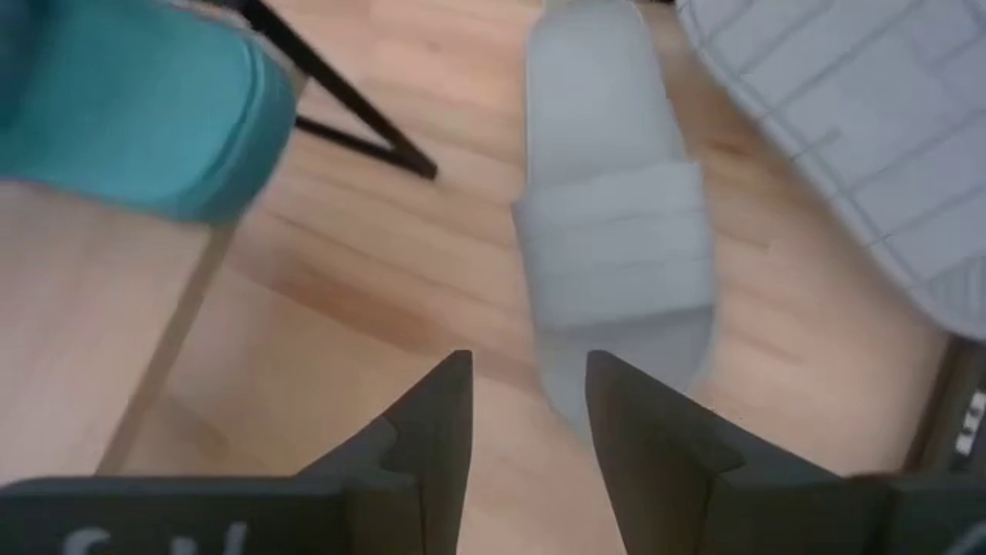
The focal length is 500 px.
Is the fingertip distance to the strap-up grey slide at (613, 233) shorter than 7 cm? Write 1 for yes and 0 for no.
0
